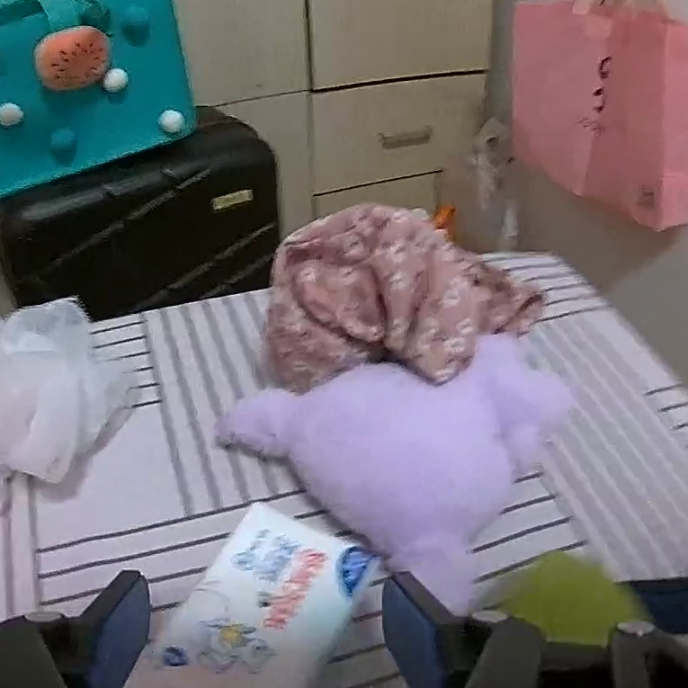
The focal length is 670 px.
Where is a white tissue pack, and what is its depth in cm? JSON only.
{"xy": [253, 639], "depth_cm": 17.0}
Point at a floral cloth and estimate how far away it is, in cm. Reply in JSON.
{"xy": [379, 296], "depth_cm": 20.9}
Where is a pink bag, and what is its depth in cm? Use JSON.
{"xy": [603, 113], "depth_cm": 69.4}
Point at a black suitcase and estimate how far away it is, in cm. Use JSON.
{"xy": [145, 220], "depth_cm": 72.5}
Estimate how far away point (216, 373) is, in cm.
27.2
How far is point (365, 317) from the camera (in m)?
0.214
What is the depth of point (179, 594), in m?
0.204
